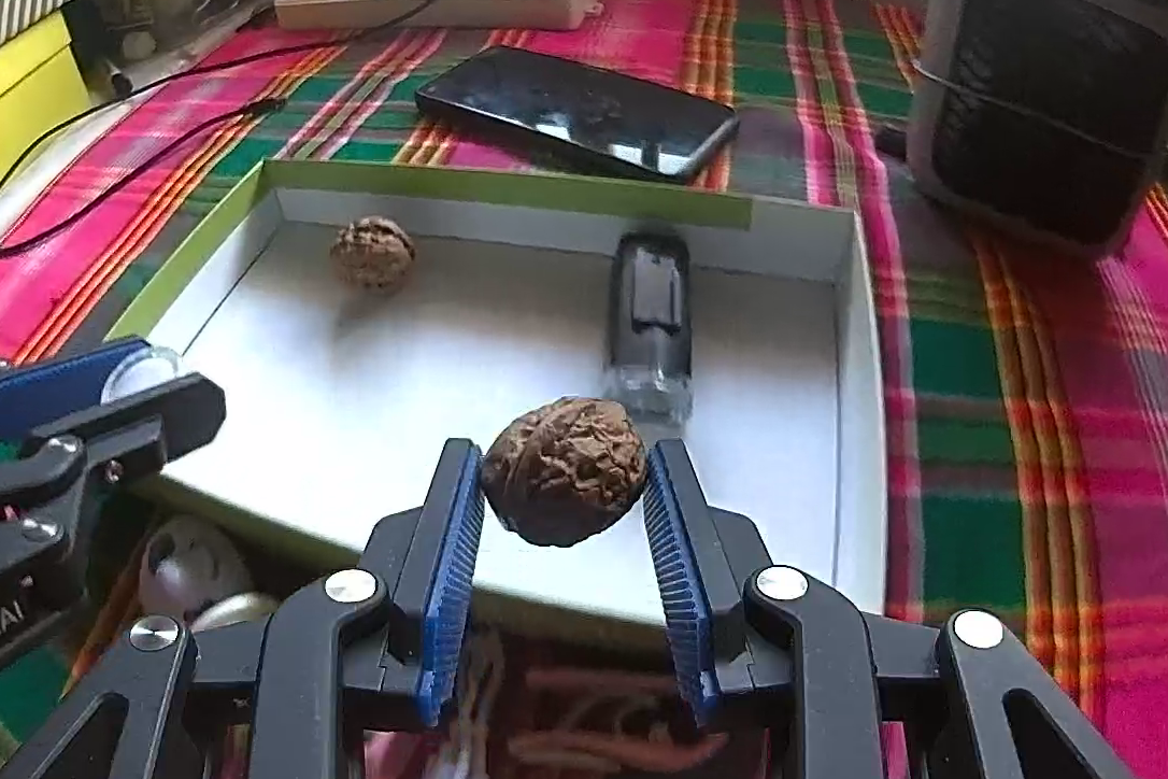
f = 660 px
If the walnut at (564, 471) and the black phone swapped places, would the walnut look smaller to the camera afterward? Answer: yes
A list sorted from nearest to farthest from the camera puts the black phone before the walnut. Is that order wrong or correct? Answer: wrong
